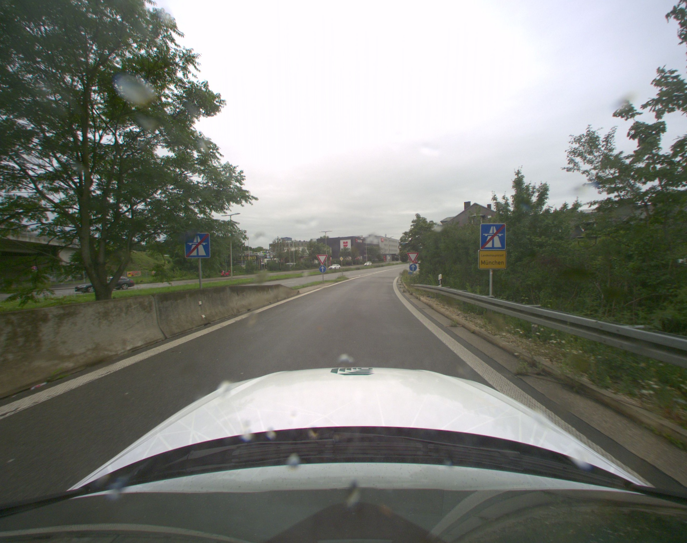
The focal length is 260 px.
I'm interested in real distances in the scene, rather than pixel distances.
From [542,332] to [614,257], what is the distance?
96.8 inches

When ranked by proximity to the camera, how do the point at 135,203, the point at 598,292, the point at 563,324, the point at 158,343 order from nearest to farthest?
the point at 563,324 < the point at 158,343 < the point at 598,292 < the point at 135,203

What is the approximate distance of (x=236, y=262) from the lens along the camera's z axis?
62.0m

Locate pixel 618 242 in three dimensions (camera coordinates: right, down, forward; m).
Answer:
(6.74, -0.67, 6.42)

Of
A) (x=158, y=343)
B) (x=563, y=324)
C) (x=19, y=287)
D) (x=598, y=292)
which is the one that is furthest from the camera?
(x=19, y=287)

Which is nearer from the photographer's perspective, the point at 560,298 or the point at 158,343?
the point at 158,343

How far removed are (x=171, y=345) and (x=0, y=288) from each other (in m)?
8.03

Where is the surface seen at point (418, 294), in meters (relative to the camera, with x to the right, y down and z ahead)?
(4.05, 1.37, 14.80)

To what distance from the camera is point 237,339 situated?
5.66 metres

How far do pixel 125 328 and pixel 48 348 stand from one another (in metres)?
1.23

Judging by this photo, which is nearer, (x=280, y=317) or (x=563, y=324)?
(x=563, y=324)

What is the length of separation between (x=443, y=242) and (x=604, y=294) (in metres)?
10.7

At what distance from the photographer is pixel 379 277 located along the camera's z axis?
36.7 metres

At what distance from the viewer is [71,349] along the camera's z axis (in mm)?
3932

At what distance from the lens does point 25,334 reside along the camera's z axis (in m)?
3.44

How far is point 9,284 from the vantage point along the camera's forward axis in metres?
8.31

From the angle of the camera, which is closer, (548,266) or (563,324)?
(563,324)

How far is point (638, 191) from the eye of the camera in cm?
678

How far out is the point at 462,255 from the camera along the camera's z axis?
561 inches

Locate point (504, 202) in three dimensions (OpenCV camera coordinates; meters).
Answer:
(6.25, -2.66, 10.29)

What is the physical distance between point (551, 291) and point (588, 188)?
332 centimetres

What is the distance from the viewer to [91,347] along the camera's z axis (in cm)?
422

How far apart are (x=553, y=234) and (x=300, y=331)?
997cm
